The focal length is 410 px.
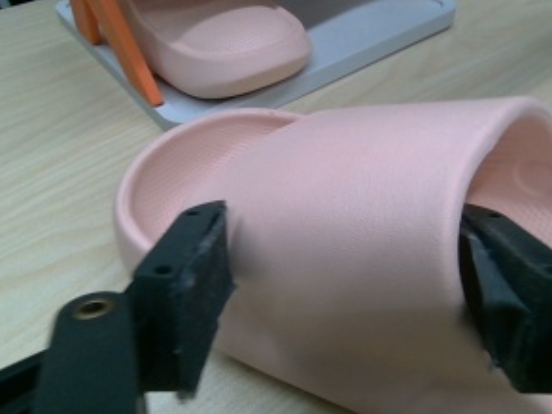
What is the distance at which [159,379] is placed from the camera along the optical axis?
0.071 m

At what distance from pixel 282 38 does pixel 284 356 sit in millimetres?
182

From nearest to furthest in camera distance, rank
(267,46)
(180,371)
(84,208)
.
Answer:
(180,371)
(84,208)
(267,46)

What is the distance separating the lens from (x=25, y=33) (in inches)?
14.40

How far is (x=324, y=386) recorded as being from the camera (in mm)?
106

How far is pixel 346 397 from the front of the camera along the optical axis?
4.06 inches

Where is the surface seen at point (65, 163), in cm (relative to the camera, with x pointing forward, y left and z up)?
(23.0, 11.4, 2.4)

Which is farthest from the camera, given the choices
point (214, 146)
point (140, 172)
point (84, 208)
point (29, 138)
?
point (29, 138)

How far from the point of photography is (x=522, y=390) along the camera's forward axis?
0.068 meters

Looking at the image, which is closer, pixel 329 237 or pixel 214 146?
pixel 329 237

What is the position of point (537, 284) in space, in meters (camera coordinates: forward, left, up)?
(0.064, -0.043, -0.013)

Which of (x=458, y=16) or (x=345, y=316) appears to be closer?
(x=345, y=316)

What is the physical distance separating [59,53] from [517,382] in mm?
367

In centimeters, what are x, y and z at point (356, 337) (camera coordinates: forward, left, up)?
(8.7, -1.7, -2.8)

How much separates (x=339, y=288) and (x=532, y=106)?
0.062 meters

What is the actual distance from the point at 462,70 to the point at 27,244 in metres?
0.264

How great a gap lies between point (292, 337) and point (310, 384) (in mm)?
22

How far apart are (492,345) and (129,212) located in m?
0.111

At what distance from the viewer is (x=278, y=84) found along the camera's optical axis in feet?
0.803

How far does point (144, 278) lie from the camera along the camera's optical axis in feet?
0.231

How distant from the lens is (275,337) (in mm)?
103

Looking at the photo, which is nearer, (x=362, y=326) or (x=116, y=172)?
(x=362, y=326)

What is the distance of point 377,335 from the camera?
0.084 m
